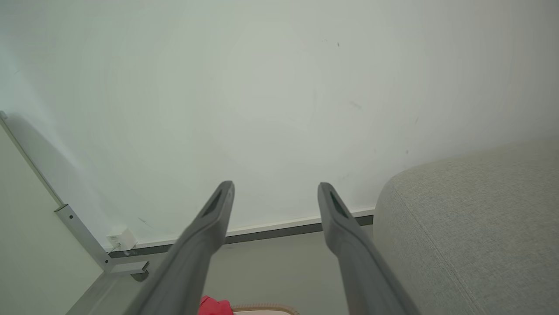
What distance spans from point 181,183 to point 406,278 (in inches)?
28.97

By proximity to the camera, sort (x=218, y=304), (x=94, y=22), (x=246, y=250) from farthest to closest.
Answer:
(x=246, y=250)
(x=94, y=22)
(x=218, y=304)

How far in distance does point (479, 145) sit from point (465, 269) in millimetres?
559

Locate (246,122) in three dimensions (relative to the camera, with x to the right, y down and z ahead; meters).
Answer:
(-0.098, -0.161, 0.654)

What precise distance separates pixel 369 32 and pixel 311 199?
0.51 metres

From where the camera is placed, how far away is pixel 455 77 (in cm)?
52.9

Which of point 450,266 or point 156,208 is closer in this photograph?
point 450,266

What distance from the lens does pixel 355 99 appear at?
0.59 metres

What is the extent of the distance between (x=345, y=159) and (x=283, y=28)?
0.41m

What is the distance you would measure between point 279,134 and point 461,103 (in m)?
0.51

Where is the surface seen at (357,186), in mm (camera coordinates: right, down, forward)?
(264, 36, 708)

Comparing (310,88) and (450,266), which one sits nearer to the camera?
(450,266)

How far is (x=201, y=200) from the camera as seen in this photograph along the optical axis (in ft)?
2.65

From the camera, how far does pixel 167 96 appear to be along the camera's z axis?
64.4 centimetres

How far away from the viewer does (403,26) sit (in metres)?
0.50

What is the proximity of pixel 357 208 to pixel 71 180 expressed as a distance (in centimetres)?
113.3

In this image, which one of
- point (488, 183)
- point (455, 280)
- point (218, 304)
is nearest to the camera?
point (455, 280)

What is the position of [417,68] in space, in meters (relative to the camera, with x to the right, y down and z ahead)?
(0.359, -0.274, 0.533)

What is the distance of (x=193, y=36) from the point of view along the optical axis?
56.2 cm

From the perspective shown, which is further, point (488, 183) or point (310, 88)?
point (310, 88)

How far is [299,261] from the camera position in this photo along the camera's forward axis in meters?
0.72

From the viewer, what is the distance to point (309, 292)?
613mm

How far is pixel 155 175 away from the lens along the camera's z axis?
78.1 cm
